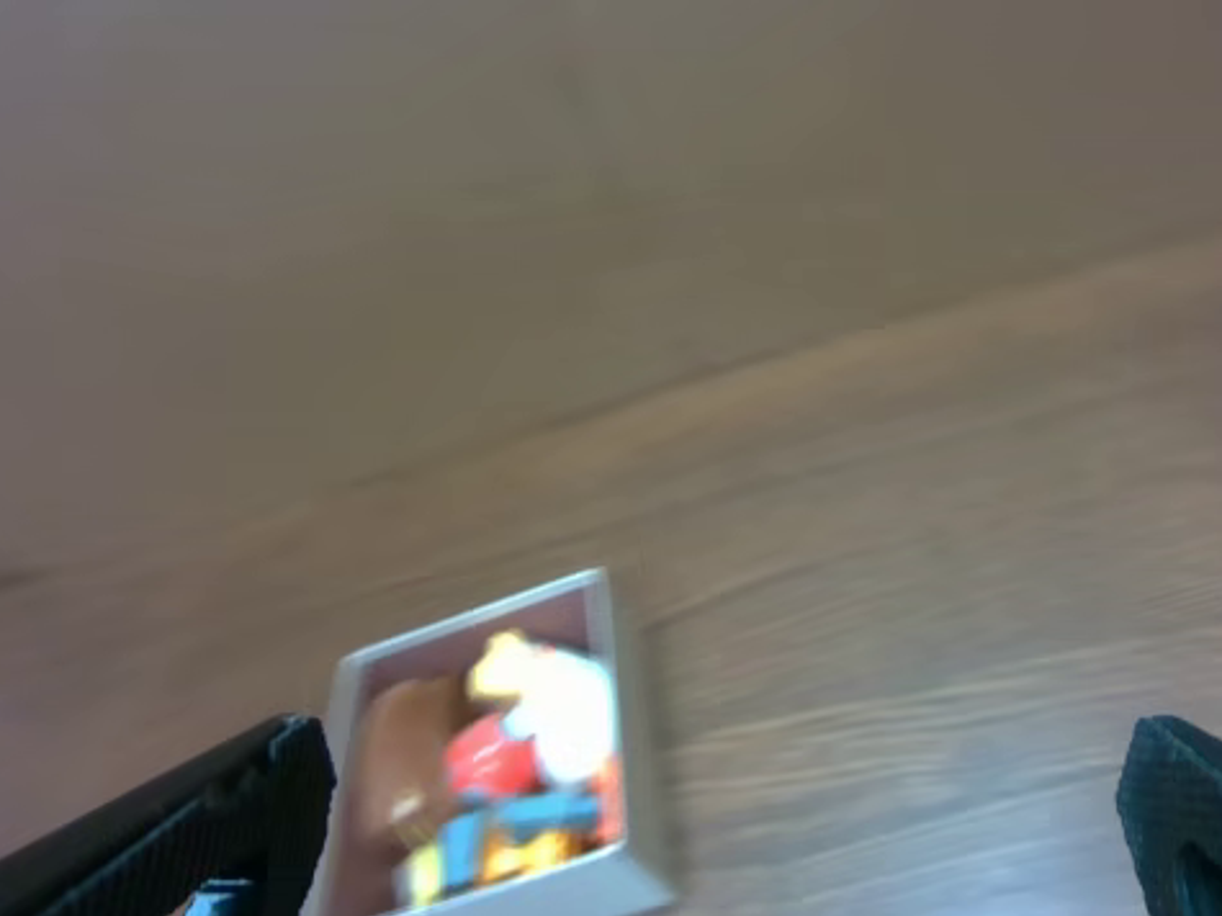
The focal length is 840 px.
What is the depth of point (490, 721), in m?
0.52
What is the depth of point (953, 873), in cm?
45.4
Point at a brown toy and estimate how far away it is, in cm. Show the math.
Location: (415, 716)
Opposite edges: (396, 851), (415, 682)
Size in the image = √((415 − 396)² + (851 − 682)²) = 170 px
True size ≈ 10.4 cm
Distance = focal length × true size ÷ size in the image = 840 × 10.4 ÷ 170 = 51.4 cm
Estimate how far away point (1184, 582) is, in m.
0.52
